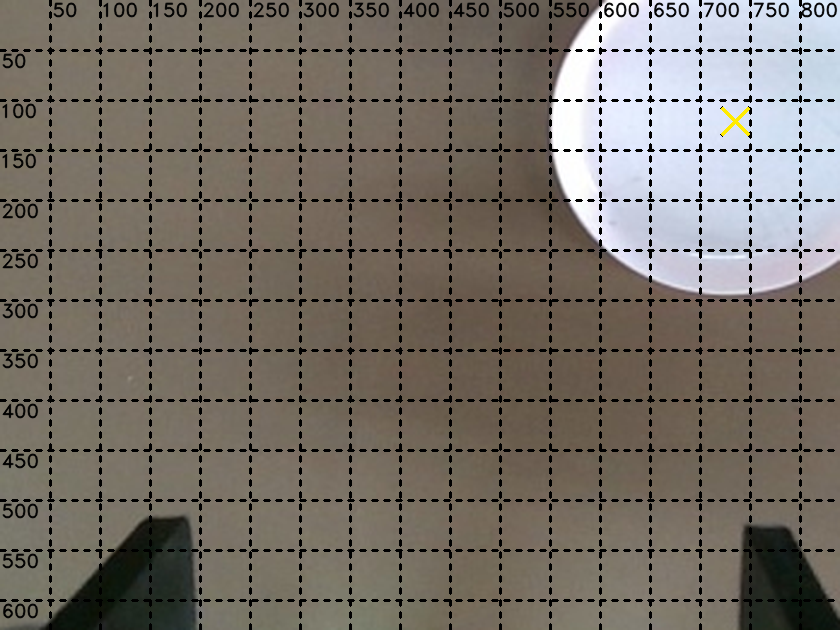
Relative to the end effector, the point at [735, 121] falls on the right.
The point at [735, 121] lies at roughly 49.1 centimetres from the camera.
